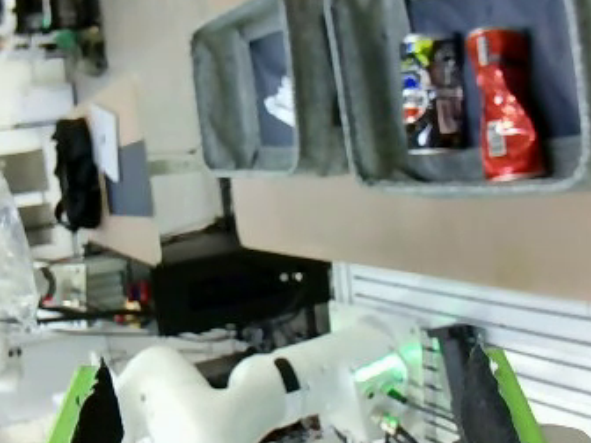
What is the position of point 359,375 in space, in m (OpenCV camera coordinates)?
(0.097, 0.227, 0.935)

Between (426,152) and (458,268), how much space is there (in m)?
0.133

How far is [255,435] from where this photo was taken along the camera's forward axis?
83.8 cm

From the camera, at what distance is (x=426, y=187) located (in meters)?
0.549

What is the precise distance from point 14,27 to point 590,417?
5.232 meters

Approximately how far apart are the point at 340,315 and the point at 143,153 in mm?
1043

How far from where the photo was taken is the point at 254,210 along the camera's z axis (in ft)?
3.381

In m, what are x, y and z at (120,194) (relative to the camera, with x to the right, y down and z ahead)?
(-0.591, -0.091, 2.129)

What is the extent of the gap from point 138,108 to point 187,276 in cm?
55.1

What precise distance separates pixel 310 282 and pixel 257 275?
8.55 inches

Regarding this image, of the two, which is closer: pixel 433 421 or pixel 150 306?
pixel 433 421

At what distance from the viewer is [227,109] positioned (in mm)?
966

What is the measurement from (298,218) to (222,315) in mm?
1244

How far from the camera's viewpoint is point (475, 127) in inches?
23.07

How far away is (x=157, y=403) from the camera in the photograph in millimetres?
822

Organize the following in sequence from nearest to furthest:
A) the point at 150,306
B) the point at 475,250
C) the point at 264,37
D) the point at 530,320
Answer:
the point at 475,250 < the point at 530,320 < the point at 264,37 < the point at 150,306

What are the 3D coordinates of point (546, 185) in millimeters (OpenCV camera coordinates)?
(180, -25, 438)

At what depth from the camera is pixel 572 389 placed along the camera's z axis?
701 mm

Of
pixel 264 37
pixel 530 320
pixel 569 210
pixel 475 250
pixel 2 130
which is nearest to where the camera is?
pixel 569 210

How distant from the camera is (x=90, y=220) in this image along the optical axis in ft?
7.838

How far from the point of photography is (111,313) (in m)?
2.000

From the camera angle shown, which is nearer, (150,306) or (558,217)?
(558,217)
